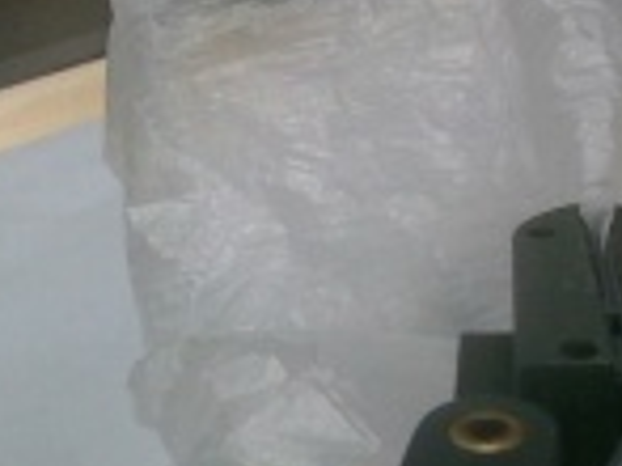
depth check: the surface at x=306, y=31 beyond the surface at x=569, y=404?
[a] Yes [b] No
a
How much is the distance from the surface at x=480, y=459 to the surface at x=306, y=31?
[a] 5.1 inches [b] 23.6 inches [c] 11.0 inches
a
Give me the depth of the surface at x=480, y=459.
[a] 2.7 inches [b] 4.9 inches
a
